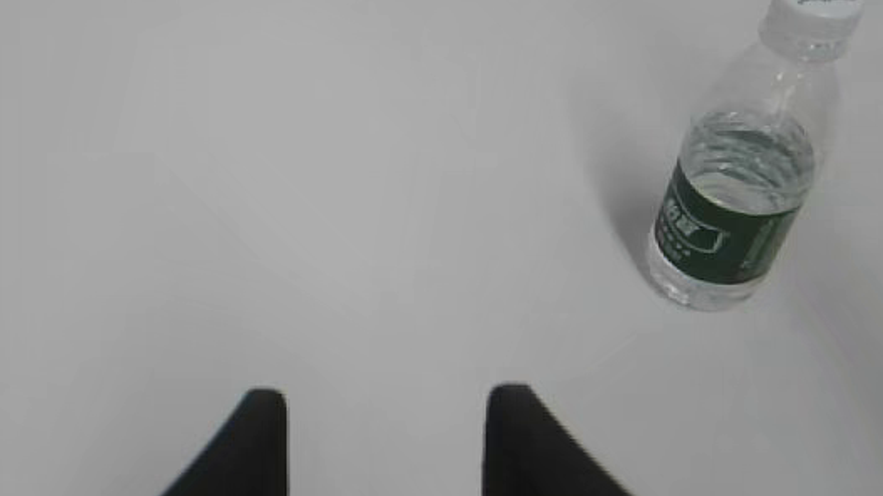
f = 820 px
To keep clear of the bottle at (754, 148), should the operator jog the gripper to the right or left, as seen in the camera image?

Left.

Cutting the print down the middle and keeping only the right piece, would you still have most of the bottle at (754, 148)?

Yes.

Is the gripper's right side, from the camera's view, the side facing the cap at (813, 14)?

Yes.

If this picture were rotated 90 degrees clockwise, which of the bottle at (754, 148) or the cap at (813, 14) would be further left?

The bottle.

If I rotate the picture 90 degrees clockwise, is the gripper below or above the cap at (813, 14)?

Above.

